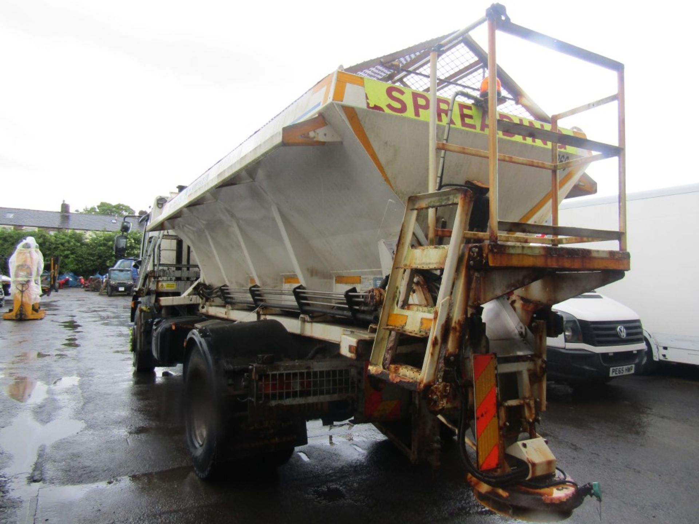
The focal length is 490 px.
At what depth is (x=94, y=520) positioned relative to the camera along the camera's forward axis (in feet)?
10.7

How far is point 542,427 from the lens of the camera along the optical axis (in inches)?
215

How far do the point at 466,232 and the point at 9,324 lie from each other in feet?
53.7

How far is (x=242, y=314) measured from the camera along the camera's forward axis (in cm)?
530

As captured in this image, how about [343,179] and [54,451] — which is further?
[54,451]

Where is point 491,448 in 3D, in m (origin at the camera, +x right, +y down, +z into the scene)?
(0.70, 0.91, 2.39)

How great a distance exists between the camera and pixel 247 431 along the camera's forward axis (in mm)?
3553

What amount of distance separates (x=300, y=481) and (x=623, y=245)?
2939 millimetres

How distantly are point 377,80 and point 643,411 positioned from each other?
565 cm

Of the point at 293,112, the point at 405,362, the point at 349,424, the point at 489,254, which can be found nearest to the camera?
the point at 489,254

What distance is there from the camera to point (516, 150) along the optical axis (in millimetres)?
3605

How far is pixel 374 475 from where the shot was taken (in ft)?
13.3

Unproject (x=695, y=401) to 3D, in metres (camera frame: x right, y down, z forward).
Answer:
(4.75, 1.92, 6.68)

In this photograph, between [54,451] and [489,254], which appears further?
[54,451]

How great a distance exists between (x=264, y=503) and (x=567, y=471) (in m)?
2.62

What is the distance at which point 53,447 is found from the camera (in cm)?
457

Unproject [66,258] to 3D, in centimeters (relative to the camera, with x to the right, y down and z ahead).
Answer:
(-2438, -33, 4191)

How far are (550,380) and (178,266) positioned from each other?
244 inches

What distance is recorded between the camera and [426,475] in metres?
4.07

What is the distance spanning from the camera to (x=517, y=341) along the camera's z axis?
276 centimetres

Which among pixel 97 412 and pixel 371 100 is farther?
pixel 97 412

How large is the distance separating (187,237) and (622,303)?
7.10m

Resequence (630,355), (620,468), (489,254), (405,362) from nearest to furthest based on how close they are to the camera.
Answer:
1. (489,254)
2. (405,362)
3. (620,468)
4. (630,355)
